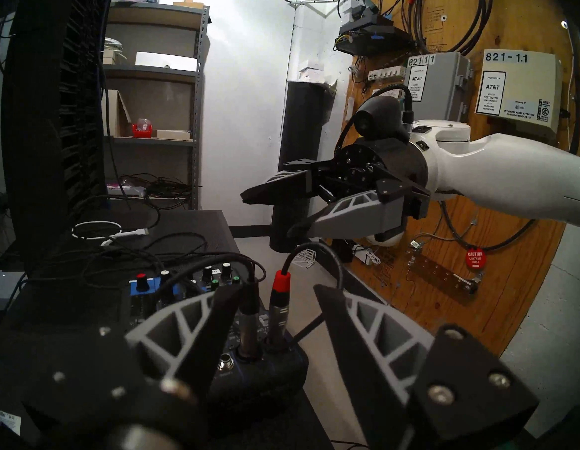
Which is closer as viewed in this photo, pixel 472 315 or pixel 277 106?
pixel 472 315

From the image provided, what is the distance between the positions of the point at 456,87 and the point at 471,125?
0.151m

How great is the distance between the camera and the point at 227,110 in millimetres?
1629

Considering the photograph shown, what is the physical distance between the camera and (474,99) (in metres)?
0.751

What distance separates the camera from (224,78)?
154.1cm

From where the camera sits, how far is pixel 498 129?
0.695 meters

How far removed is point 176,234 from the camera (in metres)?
0.467

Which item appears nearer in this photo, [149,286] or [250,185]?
[149,286]

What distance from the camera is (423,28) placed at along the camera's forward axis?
0.905 meters

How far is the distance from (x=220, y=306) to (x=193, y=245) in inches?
15.00

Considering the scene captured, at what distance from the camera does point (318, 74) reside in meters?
1.535

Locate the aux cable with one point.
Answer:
(248, 318)

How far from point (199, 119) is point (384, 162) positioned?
1.385 meters

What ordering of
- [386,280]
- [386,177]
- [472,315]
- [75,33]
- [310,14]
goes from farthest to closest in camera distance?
[310,14] → [386,280] → [472,315] → [75,33] → [386,177]

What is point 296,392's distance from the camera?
190 millimetres

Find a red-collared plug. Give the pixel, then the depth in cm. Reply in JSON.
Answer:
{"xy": [279, 307], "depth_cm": 18.0}

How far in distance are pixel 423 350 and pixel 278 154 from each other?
6.357ft

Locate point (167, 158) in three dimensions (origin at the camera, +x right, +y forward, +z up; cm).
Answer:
(-83.2, 156.8, 45.8)

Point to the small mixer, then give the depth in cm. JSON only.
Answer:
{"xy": [267, 370], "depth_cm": 17.5}

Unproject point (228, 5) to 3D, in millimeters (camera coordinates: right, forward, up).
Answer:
(-399, 1367, 1454)
